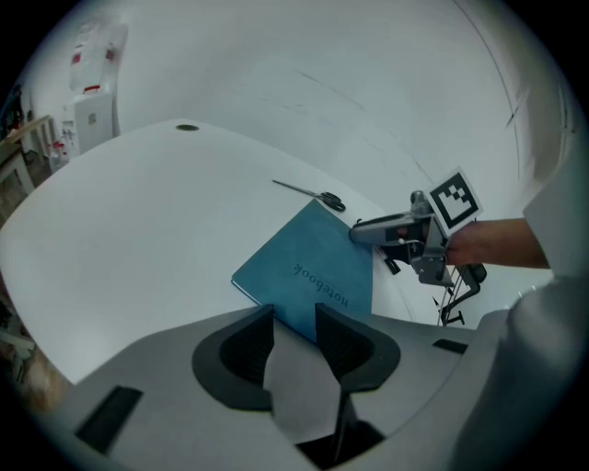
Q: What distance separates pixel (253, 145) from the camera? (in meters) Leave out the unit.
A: 0.368
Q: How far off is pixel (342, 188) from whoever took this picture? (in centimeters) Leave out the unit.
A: 47.0
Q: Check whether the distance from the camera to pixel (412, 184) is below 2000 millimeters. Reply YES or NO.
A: YES
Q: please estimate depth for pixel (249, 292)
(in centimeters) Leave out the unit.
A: 12.2
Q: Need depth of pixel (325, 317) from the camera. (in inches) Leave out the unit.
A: 3.4
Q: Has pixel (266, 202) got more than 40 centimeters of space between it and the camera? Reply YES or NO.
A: NO
